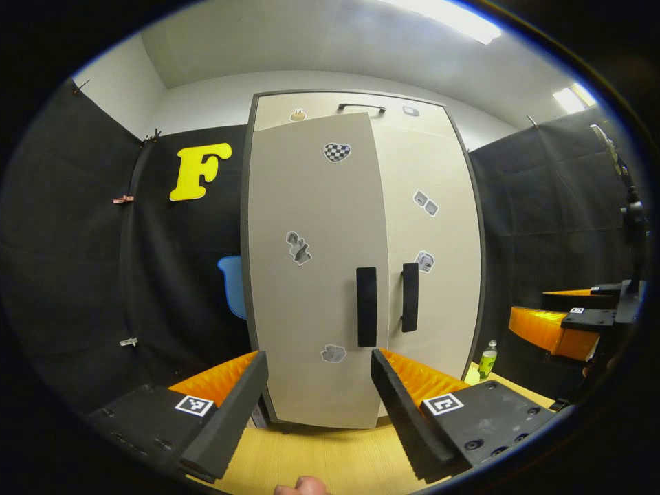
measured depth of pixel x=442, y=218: 417 millimetres
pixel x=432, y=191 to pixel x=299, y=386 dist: 549 millimetres
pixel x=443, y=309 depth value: 410 millimetres
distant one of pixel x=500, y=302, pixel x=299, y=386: Pixel x=500, y=302
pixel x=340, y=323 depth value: 369 millimetres
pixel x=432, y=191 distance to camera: 417 millimetres
